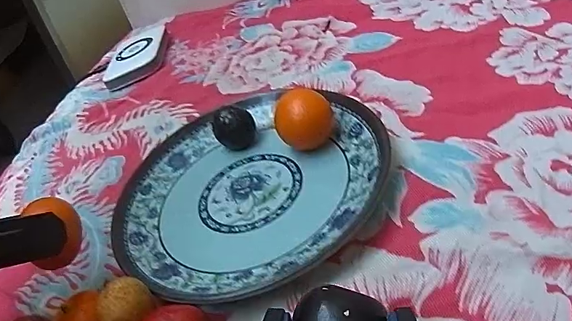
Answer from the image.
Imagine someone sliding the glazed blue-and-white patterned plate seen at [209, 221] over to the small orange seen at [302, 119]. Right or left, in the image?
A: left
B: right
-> B
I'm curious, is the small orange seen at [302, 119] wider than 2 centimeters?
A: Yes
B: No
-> A
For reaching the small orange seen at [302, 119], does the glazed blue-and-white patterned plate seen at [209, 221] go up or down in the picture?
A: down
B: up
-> B
